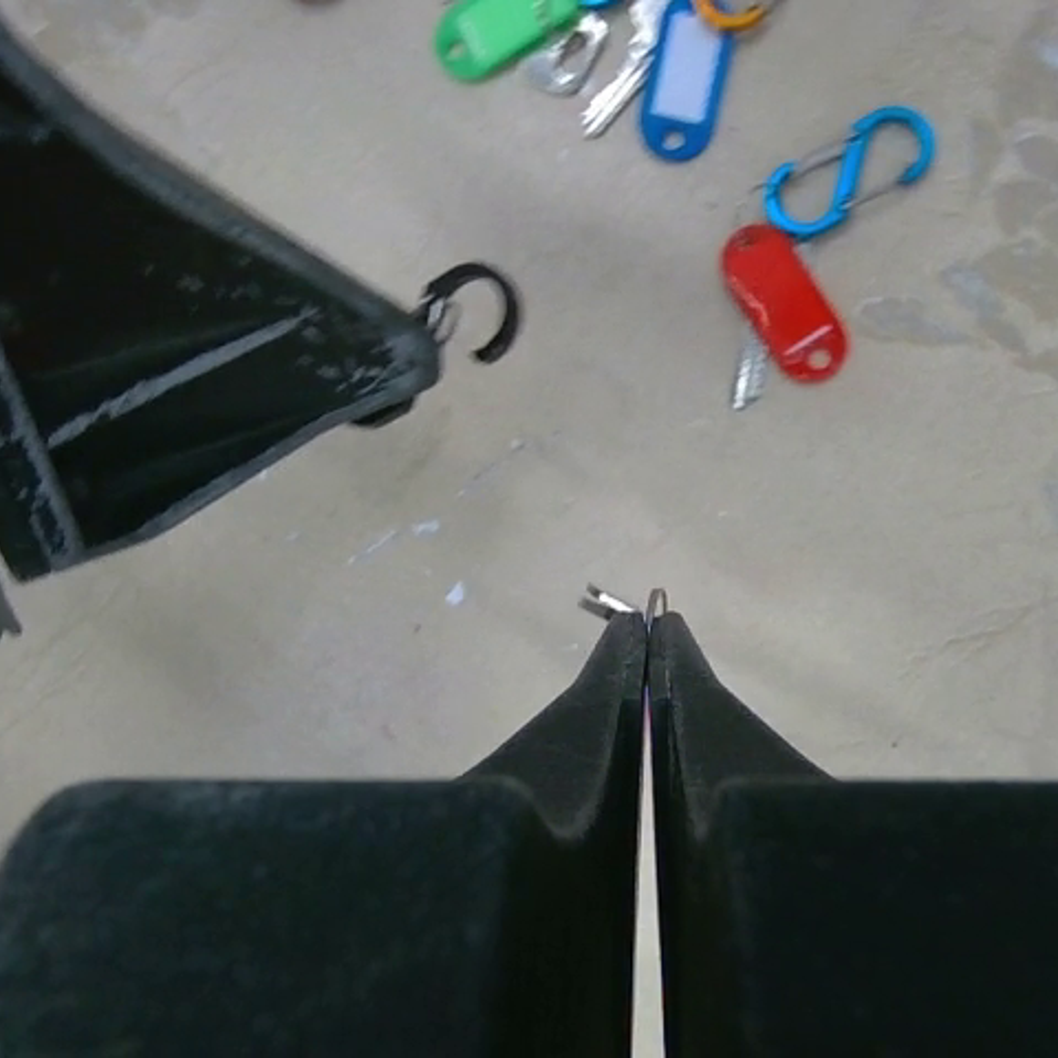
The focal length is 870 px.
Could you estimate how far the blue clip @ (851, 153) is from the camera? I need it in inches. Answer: 9.6 in
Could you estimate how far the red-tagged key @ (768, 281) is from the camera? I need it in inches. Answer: 9.7 in
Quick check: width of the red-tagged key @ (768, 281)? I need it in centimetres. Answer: 2.1 cm
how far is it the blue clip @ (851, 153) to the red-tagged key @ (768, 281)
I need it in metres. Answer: 0.043 m
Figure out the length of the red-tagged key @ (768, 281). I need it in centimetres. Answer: 4.9 cm
